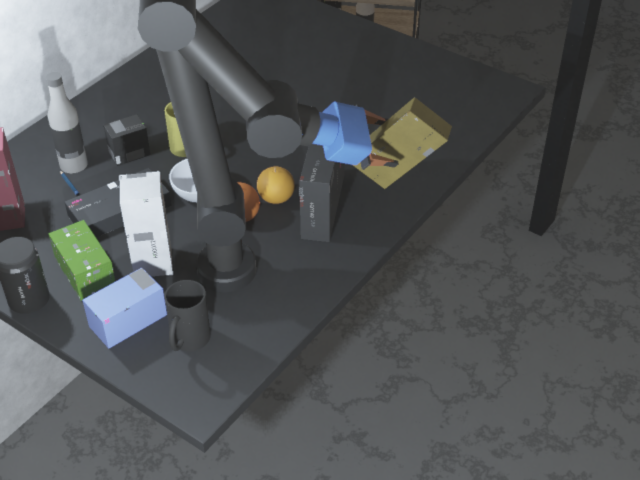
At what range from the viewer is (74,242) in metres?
1.92

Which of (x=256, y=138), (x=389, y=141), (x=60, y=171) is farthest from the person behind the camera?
(x=60, y=171)

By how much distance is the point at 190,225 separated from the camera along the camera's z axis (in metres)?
2.05

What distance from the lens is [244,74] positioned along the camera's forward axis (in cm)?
157.6

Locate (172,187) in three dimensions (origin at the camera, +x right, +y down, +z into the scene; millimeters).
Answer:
(-313, -111, 2139)

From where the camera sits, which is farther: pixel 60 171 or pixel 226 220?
pixel 60 171

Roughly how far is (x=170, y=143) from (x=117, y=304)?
521 millimetres

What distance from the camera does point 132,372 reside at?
1784 mm

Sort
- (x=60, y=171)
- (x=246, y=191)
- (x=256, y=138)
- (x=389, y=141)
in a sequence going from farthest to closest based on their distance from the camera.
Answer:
(x=60, y=171) → (x=246, y=191) → (x=389, y=141) → (x=256, y=138)

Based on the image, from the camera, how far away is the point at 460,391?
286.0cm

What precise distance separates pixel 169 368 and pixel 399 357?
49.95 inches

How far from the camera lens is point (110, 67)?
247.8cm

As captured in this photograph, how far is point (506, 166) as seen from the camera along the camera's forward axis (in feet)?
11.70

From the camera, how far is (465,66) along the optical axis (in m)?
2.45

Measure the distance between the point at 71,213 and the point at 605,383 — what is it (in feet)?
5.34

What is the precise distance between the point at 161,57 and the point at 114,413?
1.49 metres

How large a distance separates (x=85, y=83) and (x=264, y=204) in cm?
63.4

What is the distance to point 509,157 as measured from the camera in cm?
360.3

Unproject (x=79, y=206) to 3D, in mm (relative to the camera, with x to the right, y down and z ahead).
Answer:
(-486, -68, 2039)

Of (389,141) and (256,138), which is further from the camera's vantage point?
(389,141)

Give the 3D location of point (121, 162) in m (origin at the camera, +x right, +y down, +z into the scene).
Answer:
(-0.430, -0.168, 2.189)

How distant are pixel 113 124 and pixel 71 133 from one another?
0.10 meters

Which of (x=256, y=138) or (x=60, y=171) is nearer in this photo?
(x=256, y=138)
